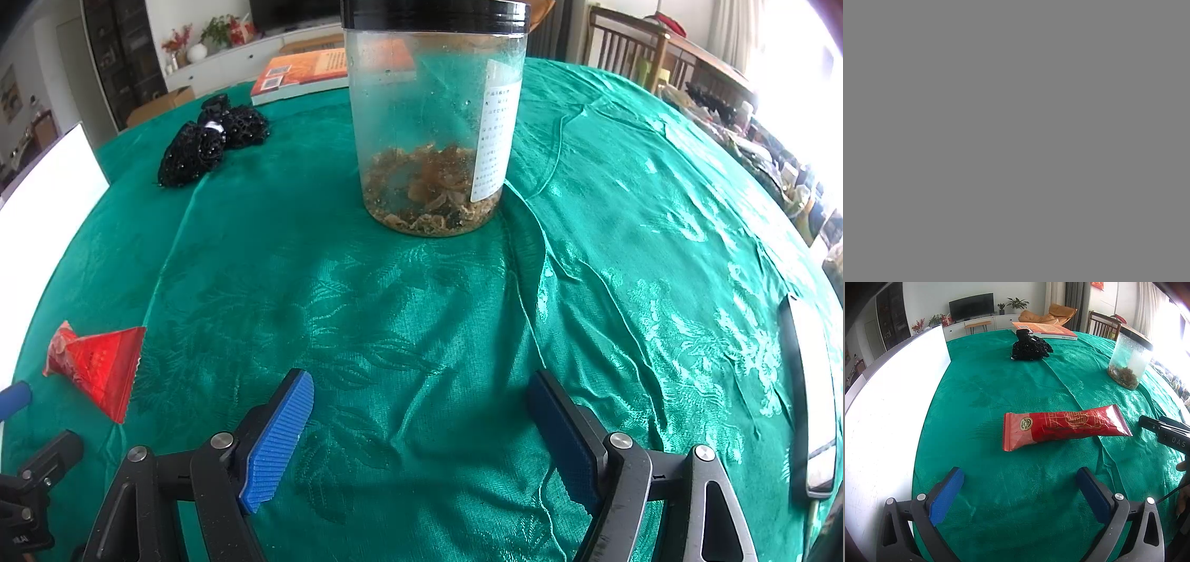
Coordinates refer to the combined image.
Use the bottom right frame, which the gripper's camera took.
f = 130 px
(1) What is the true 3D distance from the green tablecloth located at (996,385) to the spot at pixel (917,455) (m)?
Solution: 0.146
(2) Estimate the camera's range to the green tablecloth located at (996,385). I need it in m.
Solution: 0.190
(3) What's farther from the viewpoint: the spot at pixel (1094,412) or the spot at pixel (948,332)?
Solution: spot at pixel (948,332)
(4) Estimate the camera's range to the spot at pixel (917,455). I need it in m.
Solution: 0.122
